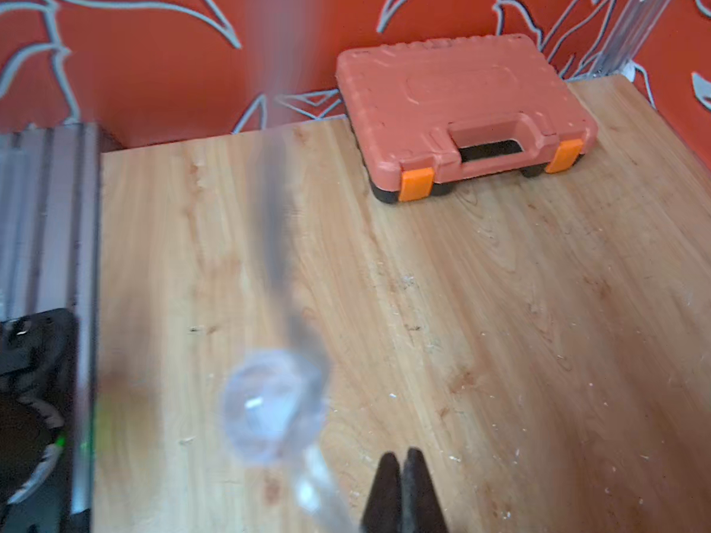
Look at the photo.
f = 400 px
### camera to pixel column 42, row 329 distance pls
[A] 240.6 centimetres
[B] 127.2 centimetres
[C] 67.3 centimetres
[D] 35.6 centimetres
[D] 35.6 centimetres

### Work out which of pixel column 504, row 360 and pixel column 160, row 53 is closer to the camera.
[A] pixel column 504, row 360
[B] pixel column 160, row 53
[A] pixel column 504, row 360

### Depth to pixel column 127, row 286, please.
[A] 72.3 centimetres
[B] 38.5 centimetres
[C] 10.9 centimetres
[D] 20.5 centimetres
[B] 38.5 centimetres

### how far away is pixel column 35, row 353 from the camera in this shot
[A] 34.6 centimetres
[B] 72.0 centimetres
[A] 34.6 centimetres

### Find the distance between pixel column 160, row 53 and pixel column 504, row 360.
[A] 25.5 centimetres
[B] 14.5 centimetres
[C] 8.2 centimetres
[D] 45.0 centimetres
[D] 45.0 centimetres

